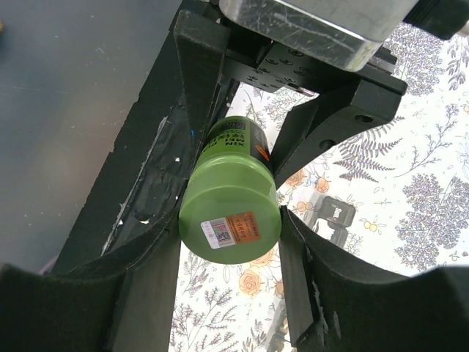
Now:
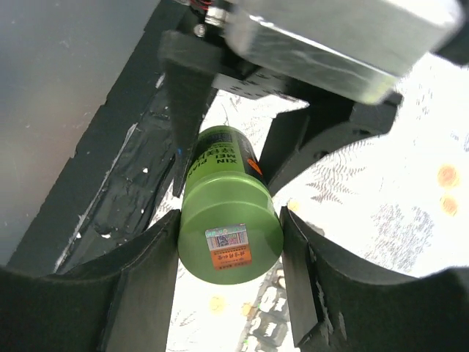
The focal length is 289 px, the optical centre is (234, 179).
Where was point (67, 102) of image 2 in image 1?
[105, 102]
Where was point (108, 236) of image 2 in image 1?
[147, 222]
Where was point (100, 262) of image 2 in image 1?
on the gripper
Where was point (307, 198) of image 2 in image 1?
[336, 177]
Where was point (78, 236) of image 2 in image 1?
[120, 223]
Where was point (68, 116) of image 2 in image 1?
[106, 115]
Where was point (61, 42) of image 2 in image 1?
[97, 49]
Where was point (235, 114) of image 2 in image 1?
[259, 100]
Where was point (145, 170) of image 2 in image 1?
[177, 159]
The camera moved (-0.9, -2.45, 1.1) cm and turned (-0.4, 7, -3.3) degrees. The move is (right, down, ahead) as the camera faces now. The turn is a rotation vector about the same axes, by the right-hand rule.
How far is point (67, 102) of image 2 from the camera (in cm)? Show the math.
Match in image 1: (105, 102)
Lens distortion: small
Without the rotation = (105, 102) rotated by (0.4, -7, 3.3) degrees = (65, 86)
Parallax in y = 86 - 102 = -16 px
Pixels from centre = 86 - 179 = -93 px
Depth = (focal length * move down - pixels from centre * move ahead) / parallax = (289 * (-2.45) - (-93) * 1.1) / (-16) = (-708.05 - (-102.3)) / (-16) = -605.75 / (-16) = 37.9 cm
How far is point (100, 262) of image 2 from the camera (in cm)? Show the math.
Match in image 1: it moves with the camera, so can't triangulate
Depth ≈ 8.1 cm
